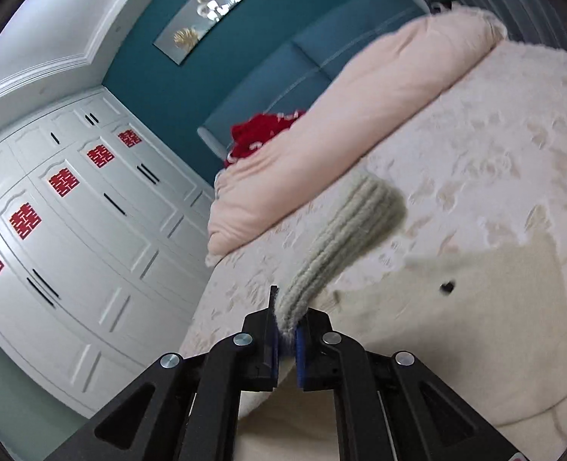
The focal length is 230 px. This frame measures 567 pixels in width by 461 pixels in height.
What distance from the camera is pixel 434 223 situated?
12.94 inches

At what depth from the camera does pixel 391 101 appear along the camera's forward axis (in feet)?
2.064

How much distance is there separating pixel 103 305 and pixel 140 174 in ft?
3.498

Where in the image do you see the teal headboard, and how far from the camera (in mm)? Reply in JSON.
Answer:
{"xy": [284, 75], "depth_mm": 1327}

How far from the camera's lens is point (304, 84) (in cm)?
131.1

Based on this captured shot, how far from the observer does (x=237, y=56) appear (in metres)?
1.348

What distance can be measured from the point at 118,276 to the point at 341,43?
6.519 ft

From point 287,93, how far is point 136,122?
1.489 metres

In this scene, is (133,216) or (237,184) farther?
(133,216)

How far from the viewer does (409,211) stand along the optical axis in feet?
1.292

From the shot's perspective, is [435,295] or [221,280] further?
[221,280]

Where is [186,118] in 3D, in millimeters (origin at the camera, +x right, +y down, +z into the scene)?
(-824, -955, 1720)

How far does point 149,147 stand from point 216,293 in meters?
1.692

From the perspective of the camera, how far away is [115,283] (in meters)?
1.092

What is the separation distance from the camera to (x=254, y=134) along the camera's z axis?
112.5 centimetres

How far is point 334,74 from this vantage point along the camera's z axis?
1240 millimetres

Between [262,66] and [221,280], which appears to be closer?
[221,280]

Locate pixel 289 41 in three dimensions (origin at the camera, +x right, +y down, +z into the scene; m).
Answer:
(0.033, -1.275, 1.208)
